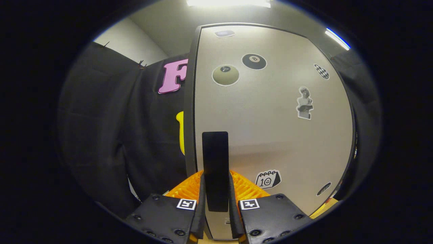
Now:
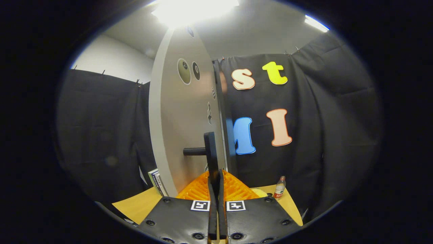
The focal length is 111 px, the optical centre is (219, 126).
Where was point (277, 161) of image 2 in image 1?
hidden
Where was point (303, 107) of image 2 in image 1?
hidden
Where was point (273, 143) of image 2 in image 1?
hidden
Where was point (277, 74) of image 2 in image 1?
hidden
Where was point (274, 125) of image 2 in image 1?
hidden
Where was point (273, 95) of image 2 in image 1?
hidden
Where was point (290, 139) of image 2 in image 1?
hidden
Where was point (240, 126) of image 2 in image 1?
hidden
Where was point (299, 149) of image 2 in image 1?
hidden
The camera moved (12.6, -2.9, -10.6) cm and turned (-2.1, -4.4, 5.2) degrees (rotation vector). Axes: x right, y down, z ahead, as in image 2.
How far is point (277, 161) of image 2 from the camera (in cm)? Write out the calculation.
Match in image 1: hidden, so can't triangulate
Estimated depth ≈ 78.1 cm
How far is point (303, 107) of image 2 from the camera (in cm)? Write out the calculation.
Match in image 1: hidden, so can't triangulate
Estimated depth ≈ 71.2 cm
